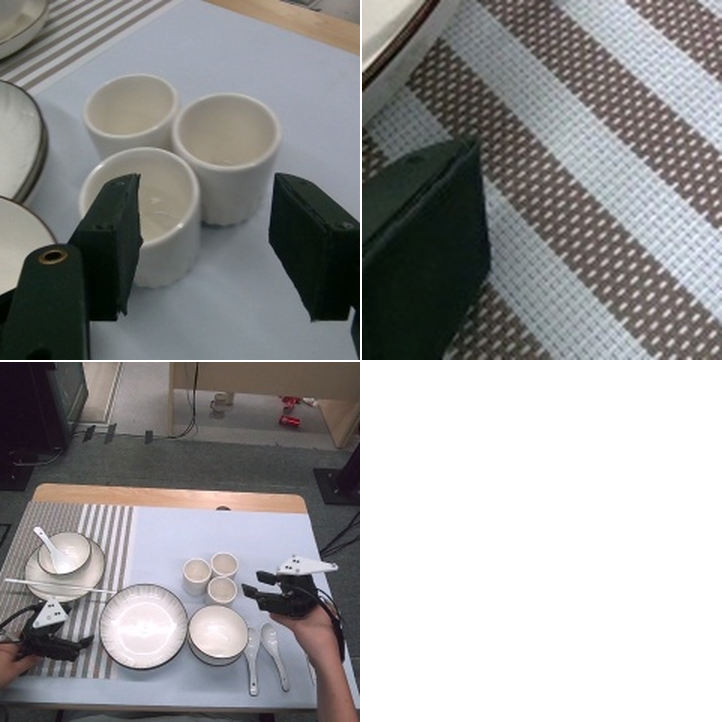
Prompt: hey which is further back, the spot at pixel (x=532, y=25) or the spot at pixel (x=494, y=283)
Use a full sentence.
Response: Of the pair the spot at pixel (x=532, y=25) and the spot at pixel (x=494, y=283), the one farther out is the spot at pixel (x=532, y=25).

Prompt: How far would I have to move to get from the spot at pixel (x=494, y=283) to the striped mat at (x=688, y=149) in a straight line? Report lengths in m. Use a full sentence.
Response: The 3D distance between the spot at pixel (x=494, y=283) and the striped mat at (x=688, y=149) comes to 0.041 metres.

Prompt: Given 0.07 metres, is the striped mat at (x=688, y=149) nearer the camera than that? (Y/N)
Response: N

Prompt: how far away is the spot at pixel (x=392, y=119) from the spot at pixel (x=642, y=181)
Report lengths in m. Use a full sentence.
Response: Measured in 3D, the distance from the spot at pixel (x=642, y=181) to the spot at pixel (x=392, y=119) is 0.050 metres.

